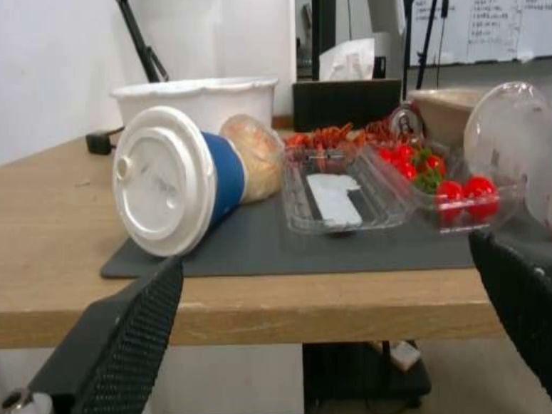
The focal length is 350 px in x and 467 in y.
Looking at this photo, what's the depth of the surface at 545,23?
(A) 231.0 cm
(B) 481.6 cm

A

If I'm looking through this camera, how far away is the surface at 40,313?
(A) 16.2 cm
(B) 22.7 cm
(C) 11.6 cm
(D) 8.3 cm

B

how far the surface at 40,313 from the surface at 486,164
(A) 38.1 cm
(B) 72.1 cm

A

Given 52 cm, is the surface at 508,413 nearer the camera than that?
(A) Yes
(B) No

B

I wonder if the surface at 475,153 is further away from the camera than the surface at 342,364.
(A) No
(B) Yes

A

